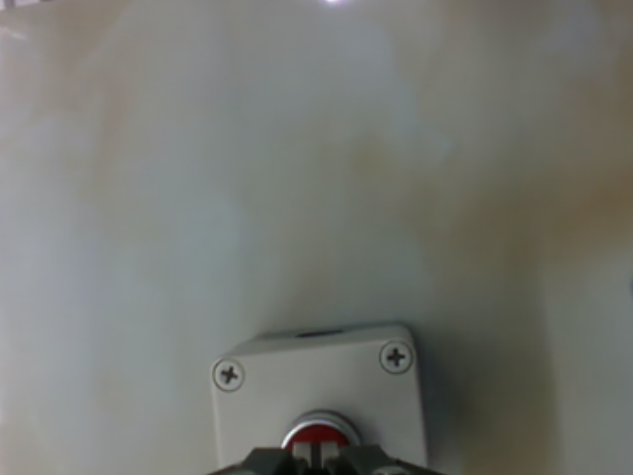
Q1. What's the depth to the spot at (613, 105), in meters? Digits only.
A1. 0.347

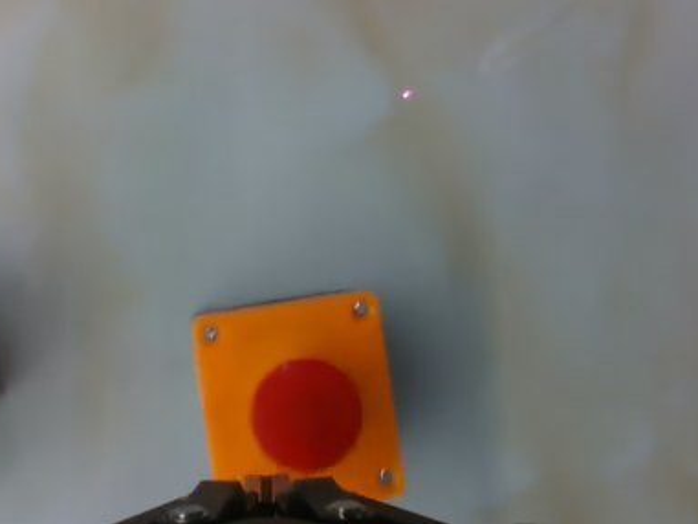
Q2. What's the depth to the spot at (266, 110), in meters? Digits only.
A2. 0.373

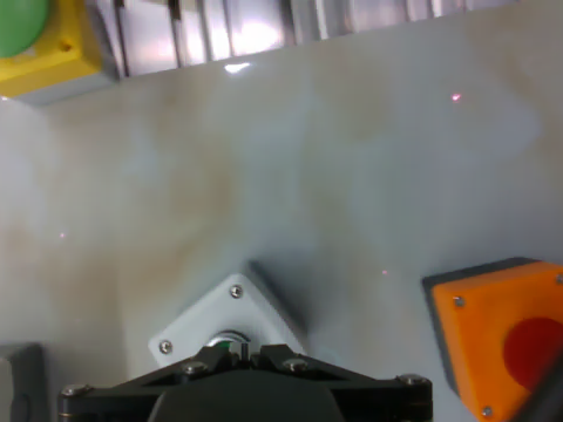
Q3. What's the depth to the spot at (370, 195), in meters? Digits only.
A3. 0.373

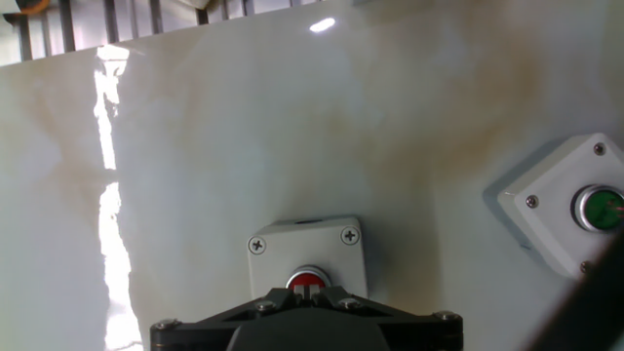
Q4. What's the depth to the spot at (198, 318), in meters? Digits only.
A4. 0.365

